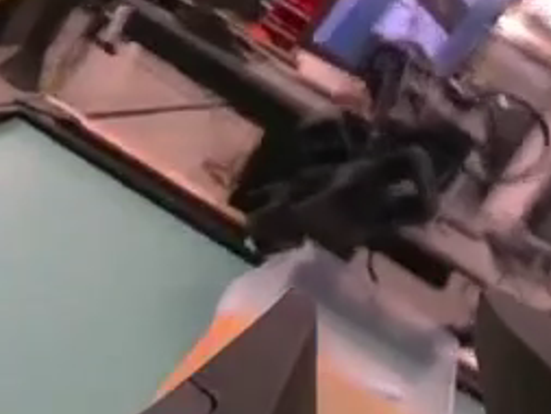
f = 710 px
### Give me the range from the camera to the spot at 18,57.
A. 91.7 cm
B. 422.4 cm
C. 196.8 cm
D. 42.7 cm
B

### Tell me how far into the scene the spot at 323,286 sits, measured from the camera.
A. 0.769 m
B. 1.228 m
A

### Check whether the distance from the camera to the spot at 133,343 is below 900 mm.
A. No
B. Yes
B

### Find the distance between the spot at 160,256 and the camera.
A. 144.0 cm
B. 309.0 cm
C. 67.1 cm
C

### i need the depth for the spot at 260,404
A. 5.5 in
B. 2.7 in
B

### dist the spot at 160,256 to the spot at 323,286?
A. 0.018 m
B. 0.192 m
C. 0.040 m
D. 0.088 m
B

